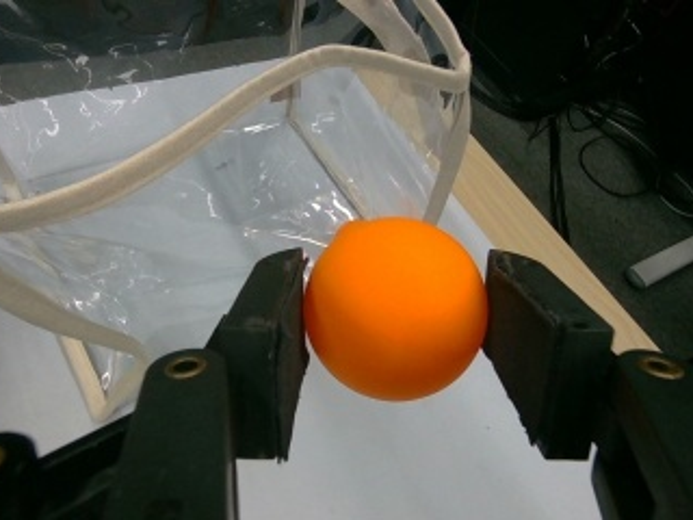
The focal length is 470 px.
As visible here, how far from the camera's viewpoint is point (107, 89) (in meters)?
0.43

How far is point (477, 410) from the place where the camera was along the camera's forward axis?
0.34 metres

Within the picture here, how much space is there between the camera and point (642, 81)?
5.375ft

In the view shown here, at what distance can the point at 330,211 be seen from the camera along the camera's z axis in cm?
40.9

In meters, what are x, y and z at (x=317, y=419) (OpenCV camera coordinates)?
(-0.019, 0.106, 0.313)

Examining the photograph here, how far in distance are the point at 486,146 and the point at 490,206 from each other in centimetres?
106.6

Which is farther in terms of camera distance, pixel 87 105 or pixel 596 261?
pixel 596 261

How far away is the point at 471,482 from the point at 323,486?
9.9cm

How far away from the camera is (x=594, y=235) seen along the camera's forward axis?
4.367ft

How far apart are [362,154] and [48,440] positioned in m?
0.33

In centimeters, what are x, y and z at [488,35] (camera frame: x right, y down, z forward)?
(44.6, -70.3, 145.9)

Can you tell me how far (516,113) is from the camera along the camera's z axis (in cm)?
153.6

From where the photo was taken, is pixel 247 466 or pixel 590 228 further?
pixel 590 228

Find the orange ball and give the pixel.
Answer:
(397, 306)

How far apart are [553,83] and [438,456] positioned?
1.47 metres

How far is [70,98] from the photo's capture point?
0.41 m

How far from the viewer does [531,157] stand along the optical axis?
1.47m

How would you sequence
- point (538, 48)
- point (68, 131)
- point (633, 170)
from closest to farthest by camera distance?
point (68, 131), point (538, 48), point (633, 170)
